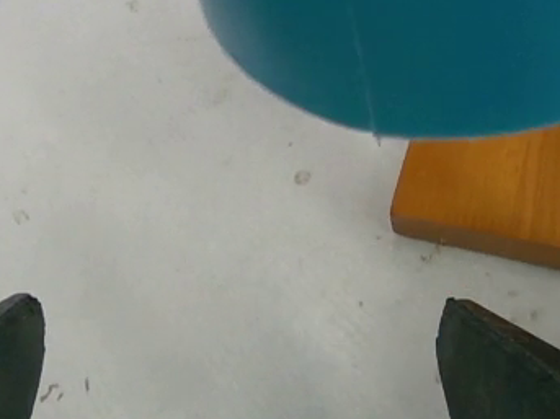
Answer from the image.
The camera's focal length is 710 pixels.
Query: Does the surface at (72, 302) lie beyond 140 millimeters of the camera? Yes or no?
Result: Yes.
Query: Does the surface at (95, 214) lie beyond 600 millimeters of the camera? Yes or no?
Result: No.
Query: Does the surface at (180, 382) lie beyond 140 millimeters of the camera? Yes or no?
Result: Yes.
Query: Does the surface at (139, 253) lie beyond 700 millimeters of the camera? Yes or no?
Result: No.
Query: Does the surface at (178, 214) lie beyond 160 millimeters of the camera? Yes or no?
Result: Yes.
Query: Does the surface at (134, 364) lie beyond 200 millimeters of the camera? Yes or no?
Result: Yes.
